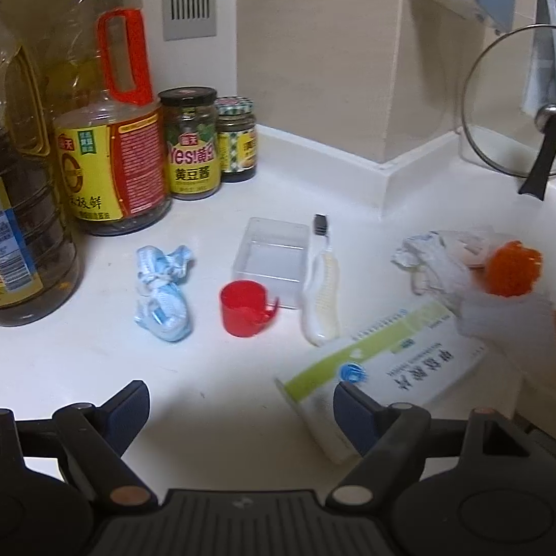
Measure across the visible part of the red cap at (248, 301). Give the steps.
Real span ≈ 4.1 cm
Opposite edges: (248, 280), (248, 337)
Span in pixels = 337 − 280 = 57 px
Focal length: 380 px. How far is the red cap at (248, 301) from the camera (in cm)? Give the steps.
Depth = focal length × real span ÷ span in pixels = 380 × 4.1 ÷ 57 = 27.3 cm
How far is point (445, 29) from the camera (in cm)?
34.9
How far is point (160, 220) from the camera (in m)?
0.398
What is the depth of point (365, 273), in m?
0.332
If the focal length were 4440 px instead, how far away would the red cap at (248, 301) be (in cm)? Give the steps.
Depth = focal length × real span ÷ span in pixels = 4440 × 4.1 ÷ 57 = 319.4 cm
